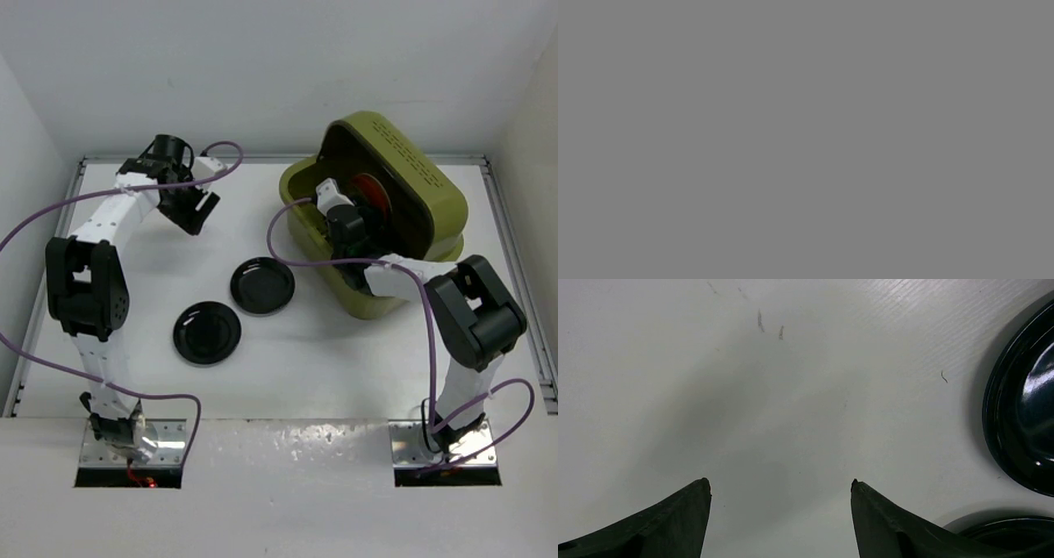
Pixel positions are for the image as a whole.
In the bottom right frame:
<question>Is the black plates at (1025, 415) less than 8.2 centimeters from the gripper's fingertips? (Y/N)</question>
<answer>N</answer>
